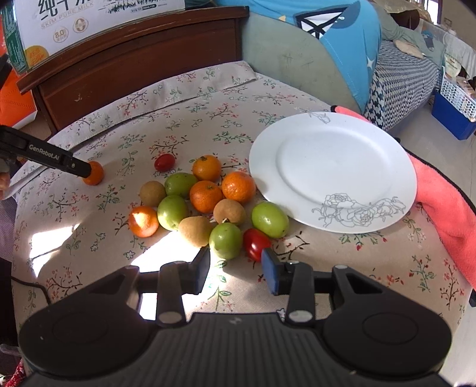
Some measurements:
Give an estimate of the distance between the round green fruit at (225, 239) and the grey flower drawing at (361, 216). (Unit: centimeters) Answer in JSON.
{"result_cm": 12.8}
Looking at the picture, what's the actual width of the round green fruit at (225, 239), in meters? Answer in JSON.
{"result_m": 0.026}
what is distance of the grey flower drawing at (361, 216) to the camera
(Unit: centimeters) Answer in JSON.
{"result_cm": 18.3}
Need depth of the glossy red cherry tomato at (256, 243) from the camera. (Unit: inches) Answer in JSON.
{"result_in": 6.8}
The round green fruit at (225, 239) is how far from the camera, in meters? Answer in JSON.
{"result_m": 0.167}
